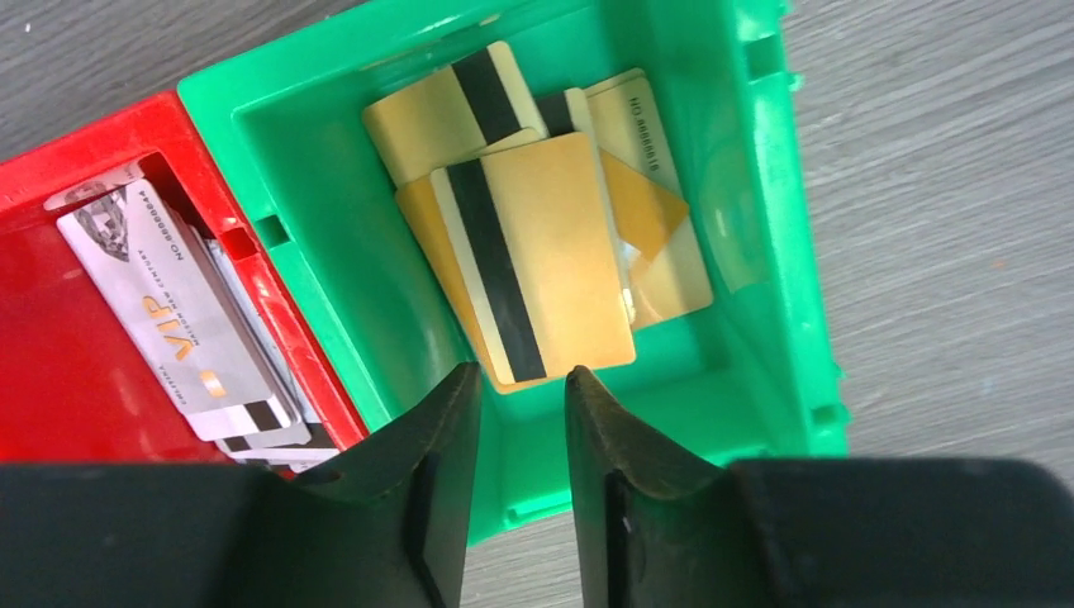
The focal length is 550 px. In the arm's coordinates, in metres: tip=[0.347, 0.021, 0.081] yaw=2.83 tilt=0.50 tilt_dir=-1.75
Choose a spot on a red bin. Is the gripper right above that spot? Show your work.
Red bin: pixel (70, 393)
Going straight down, the gripper lands at: (531, 308)
Offset right in the image ≈ -0.155 m
Offset up in the image ≈ -0.022 m
Image right, in the arm's axes = (cos(yaw), sin(yaw)) = (cos(2.83), sin(2.83)) = (-0.952, 0.307)
Image up, in the arm's axes = (-sin(yaw), cos(yaw)) = (-0.307, -0.952)
Move = offset right × image right + offset up × image up = -0.155 × (-0.952, 0.307) + (-0.022) × (-0.307, -0.952) = (0.154, -0.027) m
Target = tip + move = (0.347, 0.021) + (0.154, -0.027) = (0.501, -0.006) m
Distance to move = √(0.154² + (-0.027)²) = 0.156 m
Lined up (within 0.02 m)? 0.156 ≥ 0.02, so no
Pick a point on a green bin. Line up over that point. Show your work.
Green bin: pixel (773, 214)
Going straight down, the gripper lands at: (531, 308)
Offset right in the image ≈ 0.056 m
Offset up in the image ≈ 0.047 m
Image right, in the arm's axes = (cos(yaw), sin(yaw)) = (cos(2.83), sin(2.83)) = (-0.952, 0.307)
Image up, in the arm's axes = (-sin(yaw), cos(yaw)) = (-0.307, -0.952)
Move = offset right × image right + offset up × image up = 0.056 × (-0.952, 0.307) + 0.047 × (-0.307, -0.952) = (-0.068, -0.028) m
Target = tip + move = (0.347, 0.021) + (-0.068, -0.028) = (0.279, -0.007) m
Distance to move = √((-0.068)² + (-0.028)²) = 0.074 m
Lined up already (within 0.02 m)? 0.074 ≥ 0.02, so no
